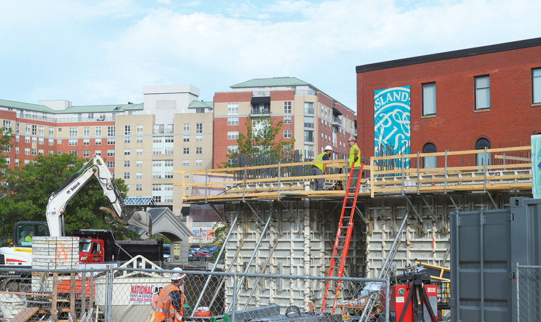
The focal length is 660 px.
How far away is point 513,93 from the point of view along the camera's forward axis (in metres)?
29.7

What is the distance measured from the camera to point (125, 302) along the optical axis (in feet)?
55.7

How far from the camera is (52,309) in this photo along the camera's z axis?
53.5ft

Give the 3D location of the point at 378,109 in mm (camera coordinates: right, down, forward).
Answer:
(5472, -2617, 33427)

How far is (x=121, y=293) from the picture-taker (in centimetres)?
1728

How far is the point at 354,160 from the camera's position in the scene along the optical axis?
67.9 feet

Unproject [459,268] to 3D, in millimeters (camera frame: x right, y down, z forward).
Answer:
(2582, 1468, 9030)

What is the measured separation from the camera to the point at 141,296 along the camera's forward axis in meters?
17.1

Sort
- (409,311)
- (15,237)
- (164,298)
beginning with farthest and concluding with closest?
1. (15,237)
2. (409,311)
3. (164,298)

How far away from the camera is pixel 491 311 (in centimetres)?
859

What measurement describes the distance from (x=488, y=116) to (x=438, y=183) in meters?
10.1

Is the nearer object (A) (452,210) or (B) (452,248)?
(B) (452,248)

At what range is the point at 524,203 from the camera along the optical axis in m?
8.32

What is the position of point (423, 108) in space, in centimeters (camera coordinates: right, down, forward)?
(751, -256, 3230)

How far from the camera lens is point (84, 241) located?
84.7ft

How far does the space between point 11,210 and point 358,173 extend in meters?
40.0

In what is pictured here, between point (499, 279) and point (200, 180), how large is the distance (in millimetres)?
18777

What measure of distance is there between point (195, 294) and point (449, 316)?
1099 centimetres

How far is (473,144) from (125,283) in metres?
19.2

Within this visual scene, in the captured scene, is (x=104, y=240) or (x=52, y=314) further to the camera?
(x=104, y=240)

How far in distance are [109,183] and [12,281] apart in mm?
5643

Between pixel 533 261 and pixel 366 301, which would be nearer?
pixel 533 261

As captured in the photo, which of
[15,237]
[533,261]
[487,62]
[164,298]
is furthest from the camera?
[487,62]
